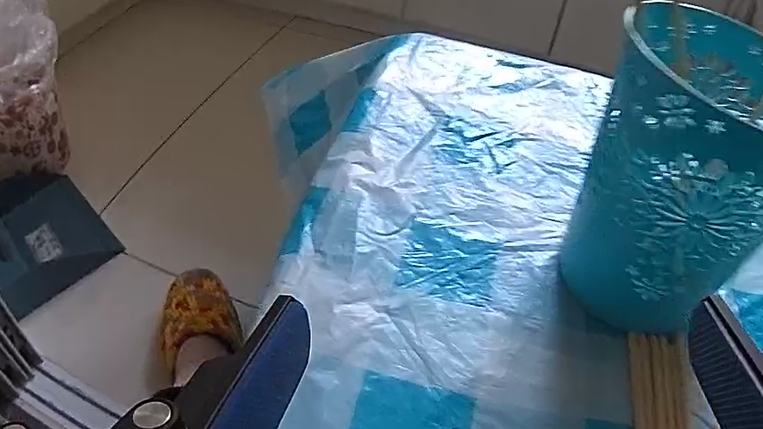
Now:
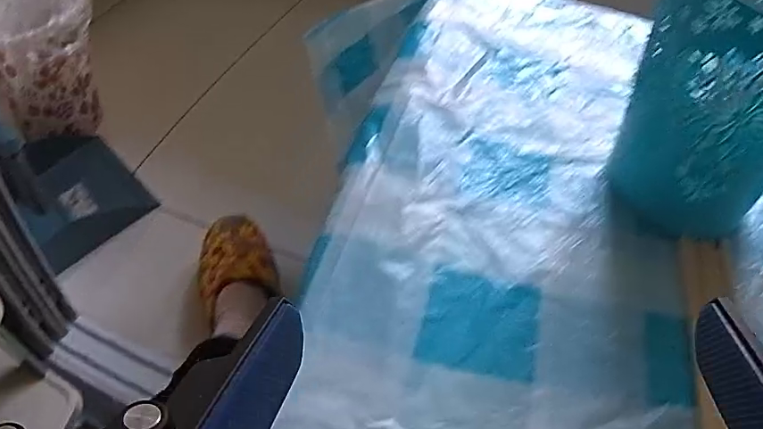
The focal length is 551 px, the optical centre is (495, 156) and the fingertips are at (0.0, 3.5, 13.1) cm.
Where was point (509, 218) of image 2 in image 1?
[446, 318]
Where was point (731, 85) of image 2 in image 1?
[686, 188]
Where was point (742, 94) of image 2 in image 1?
[698, 199]
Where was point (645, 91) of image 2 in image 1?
[596, 183]
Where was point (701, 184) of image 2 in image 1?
[653, 285]
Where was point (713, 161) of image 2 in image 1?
[665, 264]
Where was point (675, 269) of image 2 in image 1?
[624, 369]
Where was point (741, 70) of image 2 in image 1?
[697, 174]
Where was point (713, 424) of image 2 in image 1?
out of view
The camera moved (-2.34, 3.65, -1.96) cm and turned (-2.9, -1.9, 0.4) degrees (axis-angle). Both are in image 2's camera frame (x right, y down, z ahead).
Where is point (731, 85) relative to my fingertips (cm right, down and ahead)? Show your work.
Same point in image 1: (686, 188)
Lens distortion: too large to triangulate
Estimated depth ≈ 24.8 cm
Right of the camera ≈ 11.4 cm
Down from the camera ≈ -3.4 cm
Offset = (right, down, depth) − fingertips = (11.4, -3.4, 24.8) − (0.0, 3.5, 13.1) = (11.4, -6.9, 11.7) cm
If I closed now, would that point be between the fingertips? no
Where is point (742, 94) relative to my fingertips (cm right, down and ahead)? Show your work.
Same point in image 1: (698, 199)
Lens distortion: too large to triangulate
Estimated depth ≈ 24.7 cm
Right of the camera ≈ 12.0 cm
Down from the camera ≈ -3.0 cm
Offset = (right, down, depth) − fingertips = (12.0, -3.0, 24.7) − (0.0, 3.5, 13.1) = (12.0, -6.5, 11.6) cm
If I closed now, would that point be between the fingertips? no
